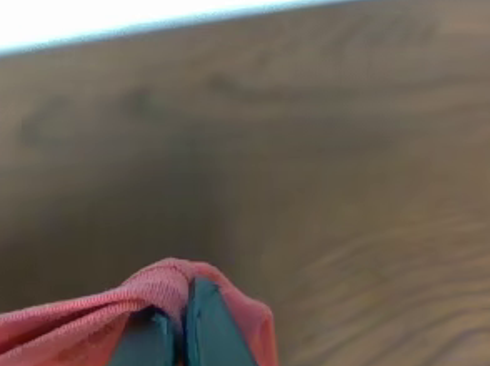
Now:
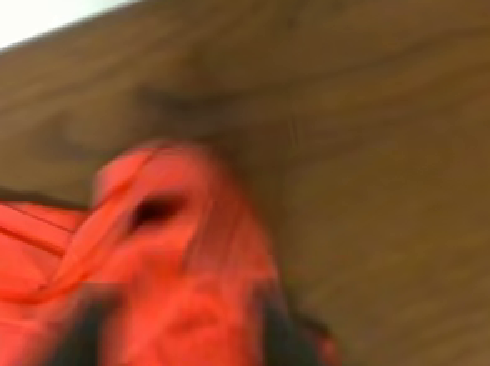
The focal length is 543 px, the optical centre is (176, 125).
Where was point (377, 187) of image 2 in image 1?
[394, 177]
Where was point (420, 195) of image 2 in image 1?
[428, 188]
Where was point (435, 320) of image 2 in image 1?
[435, 284]
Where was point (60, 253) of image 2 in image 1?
hidden
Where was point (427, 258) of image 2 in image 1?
[431, 236]
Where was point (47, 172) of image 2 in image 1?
[125, 127]
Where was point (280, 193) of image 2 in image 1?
[315, 170]
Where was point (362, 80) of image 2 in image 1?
[388, 99]
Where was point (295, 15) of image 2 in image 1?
[339, 46]
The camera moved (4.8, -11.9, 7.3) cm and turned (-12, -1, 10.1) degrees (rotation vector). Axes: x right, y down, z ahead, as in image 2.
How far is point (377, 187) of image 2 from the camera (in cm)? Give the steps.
In image 1: (394, 177)
Lens distortion: small
Corrected for the turn = (394, 177) rotated by (12, 1, -10.1) degrees = (403, 23)
Parallax in y = 23 − 187 = -164 px
Pixels from centre = 23 − 125 = -102 px
Depth = (focal length × move down − pixels from centre × move ahead) / parallax = (543 × (-11.9) − (-102) × 7.3) / (-164) = (-6461.7 − (-744.6)) / (-164) = -5717.1 / (-164) = 34.9 cm
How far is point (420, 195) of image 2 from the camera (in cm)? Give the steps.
In image 1: (428, 188)
Lens distortion: small
Corrected for the turn = (428, 188) rotated by (12, 1, -10.1) degrees = (438, 28)
Parallax in y = 28 − 195 = -167 px
Pixels from centre = 28 − 125 = -97 px
Depth = (focal length × move down − pixels from centre × move ahead) / parallax = (543 × (-11.9) − (-97) × 7.3) / (-167) = (-6461.7 − (-708.1)) / (-167) = -5753.6 / (-167) = 34.5 cm
